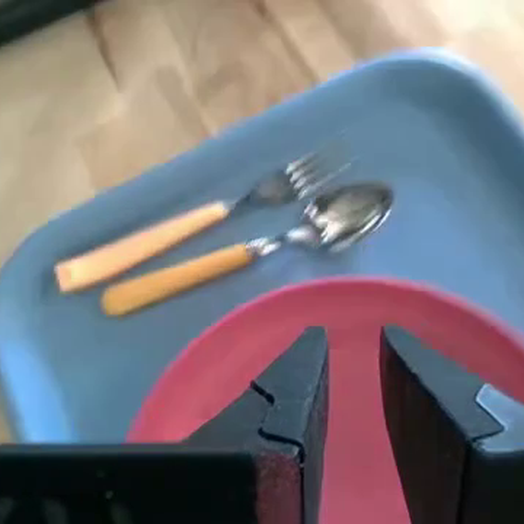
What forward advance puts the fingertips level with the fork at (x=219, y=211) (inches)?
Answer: About 8.0 inches
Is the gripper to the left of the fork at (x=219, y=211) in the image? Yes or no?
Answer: No
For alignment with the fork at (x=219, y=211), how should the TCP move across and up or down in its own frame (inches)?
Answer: Left 2.8 inches / down 0.8 inches
